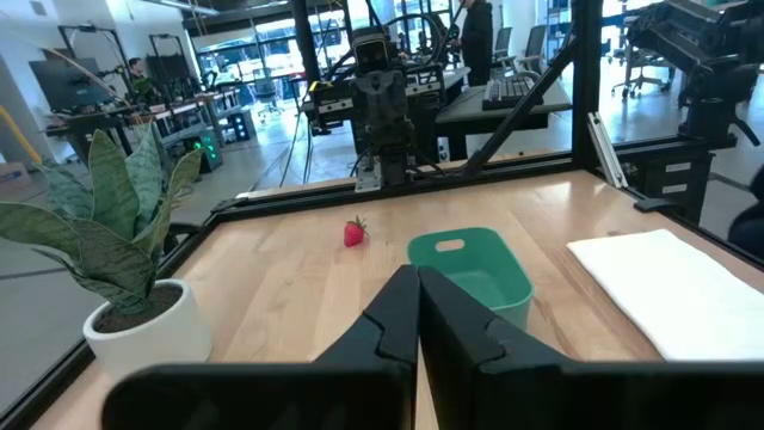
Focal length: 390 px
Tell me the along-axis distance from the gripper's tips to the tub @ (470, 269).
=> 310mm.
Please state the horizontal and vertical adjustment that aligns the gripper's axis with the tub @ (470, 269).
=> Right 89mm and down 154mm.
